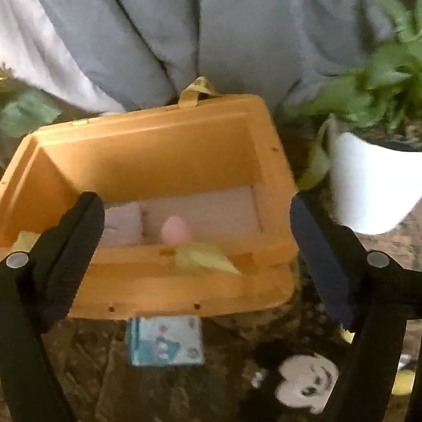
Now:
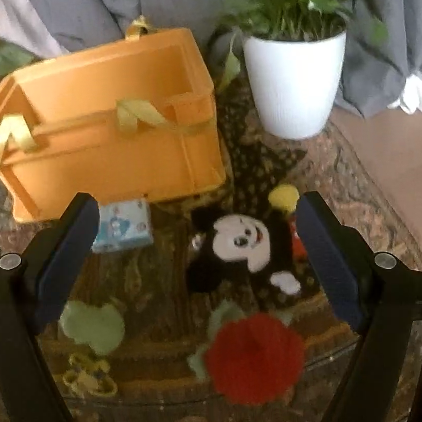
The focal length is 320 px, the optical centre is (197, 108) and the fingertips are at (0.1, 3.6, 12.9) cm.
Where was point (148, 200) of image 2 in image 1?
[200, 315]
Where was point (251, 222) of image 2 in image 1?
[322, 367]
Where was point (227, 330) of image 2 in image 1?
out of view
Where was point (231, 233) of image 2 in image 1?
[299, 382]
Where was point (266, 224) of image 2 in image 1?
[336, 363]
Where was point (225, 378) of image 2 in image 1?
out of view
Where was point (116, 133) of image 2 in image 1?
[171, 272]
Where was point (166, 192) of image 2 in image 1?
[222, 308]
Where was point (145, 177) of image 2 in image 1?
[199, 292]
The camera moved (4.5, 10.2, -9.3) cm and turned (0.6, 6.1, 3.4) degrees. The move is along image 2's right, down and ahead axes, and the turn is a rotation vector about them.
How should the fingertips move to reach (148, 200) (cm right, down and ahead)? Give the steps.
Same point in image 1: (200, 315)
Lens distortion: too large to triangulate
Depth by eye ≈ 36.7 cm
Right of the camera ≈ -5.9 cm
Down from the camera ≈ 10.9 cm
Offset = (right, down, depth) - fingertips = (-5.9, 10.9, 36.7) - (0.1, 3.6, 12.9) = (-6.0, 7.3, 23.8) cm
Is that point where the fingertips would close? no
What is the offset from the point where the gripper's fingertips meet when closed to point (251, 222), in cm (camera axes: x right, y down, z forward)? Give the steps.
Same point in image 1: (322, 367)
Lens distortion: too large to triangulate
Depth by eye ≈ 28.5 cm
Right of the camera ≈ 5.1 cm
Down from the camera ≈ 10.8 cm
Offset = (right, down, depth) - fingertips = (5.1, 10.8, 28.5) - (0.1, 3.6, 12.9) = (5.0, 7.2, 15.6) cm
Is that point where the fingertips would close? no
